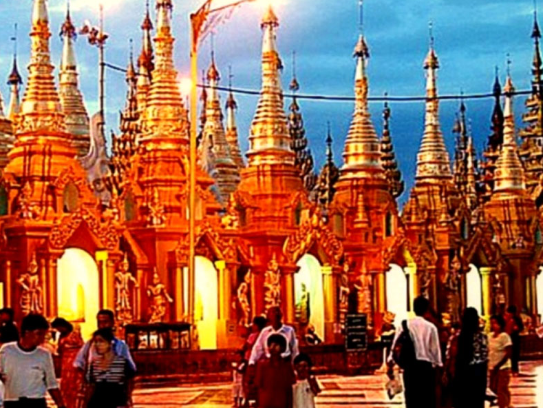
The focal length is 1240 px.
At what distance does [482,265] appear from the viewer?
43.1 metres

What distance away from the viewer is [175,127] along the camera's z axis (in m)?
34.2

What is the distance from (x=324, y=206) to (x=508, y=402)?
2317 cm

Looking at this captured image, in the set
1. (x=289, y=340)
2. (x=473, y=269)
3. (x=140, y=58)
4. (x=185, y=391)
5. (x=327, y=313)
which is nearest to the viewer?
(x=289, y=340)

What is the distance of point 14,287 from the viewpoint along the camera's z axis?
28.2 meters

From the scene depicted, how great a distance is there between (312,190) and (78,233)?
1349 inches

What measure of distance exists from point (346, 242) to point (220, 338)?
689 cm

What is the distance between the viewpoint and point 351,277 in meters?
38.1

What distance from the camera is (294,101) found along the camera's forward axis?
67.9 metres

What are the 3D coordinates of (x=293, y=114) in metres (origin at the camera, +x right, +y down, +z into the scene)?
(1.16, -4.78, 67.03)

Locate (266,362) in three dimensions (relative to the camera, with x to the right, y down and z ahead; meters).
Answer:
(-0.04, 1.41, 11.06)

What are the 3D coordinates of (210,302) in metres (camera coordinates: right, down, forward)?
(-1.66, 2.69, 34.06)

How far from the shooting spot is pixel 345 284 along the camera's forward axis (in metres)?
37.2

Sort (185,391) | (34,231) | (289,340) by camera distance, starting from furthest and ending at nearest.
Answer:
1. (34,231)
2. (185,391)
3. (289,340)

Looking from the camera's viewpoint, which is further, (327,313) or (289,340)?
(327,313)

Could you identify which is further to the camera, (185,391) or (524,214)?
(524,214)

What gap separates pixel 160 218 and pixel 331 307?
7440 mm

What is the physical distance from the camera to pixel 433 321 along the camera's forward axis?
600 inches

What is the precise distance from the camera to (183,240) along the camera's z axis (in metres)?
31.5

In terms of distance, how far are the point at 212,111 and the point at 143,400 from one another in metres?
29.3

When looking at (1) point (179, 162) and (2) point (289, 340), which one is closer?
(2) point (289, 340)

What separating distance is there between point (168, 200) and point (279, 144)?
17.2 feet

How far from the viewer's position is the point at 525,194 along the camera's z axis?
1874 inches
